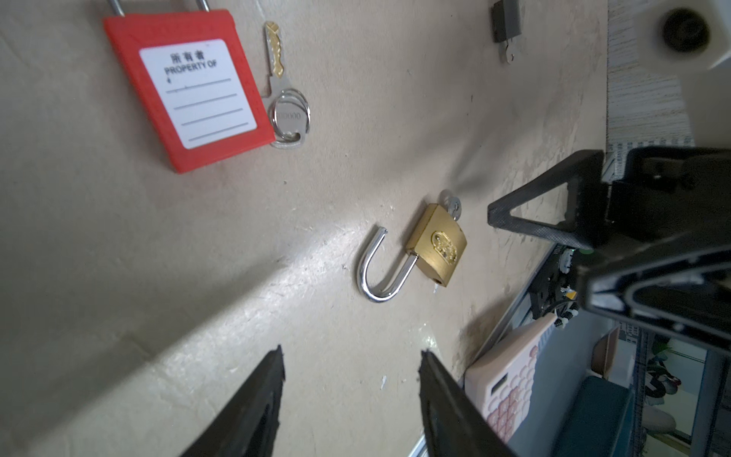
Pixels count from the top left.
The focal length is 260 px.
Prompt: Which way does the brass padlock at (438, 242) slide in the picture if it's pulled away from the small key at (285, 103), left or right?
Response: Right.

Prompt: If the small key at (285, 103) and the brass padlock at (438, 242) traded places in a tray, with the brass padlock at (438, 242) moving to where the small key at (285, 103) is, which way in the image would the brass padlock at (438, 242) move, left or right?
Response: Left.

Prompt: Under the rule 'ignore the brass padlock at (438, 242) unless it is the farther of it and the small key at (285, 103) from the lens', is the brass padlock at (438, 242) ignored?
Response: No.

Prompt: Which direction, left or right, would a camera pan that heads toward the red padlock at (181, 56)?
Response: Left.

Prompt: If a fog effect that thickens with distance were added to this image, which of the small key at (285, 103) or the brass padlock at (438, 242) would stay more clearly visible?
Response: The small key.

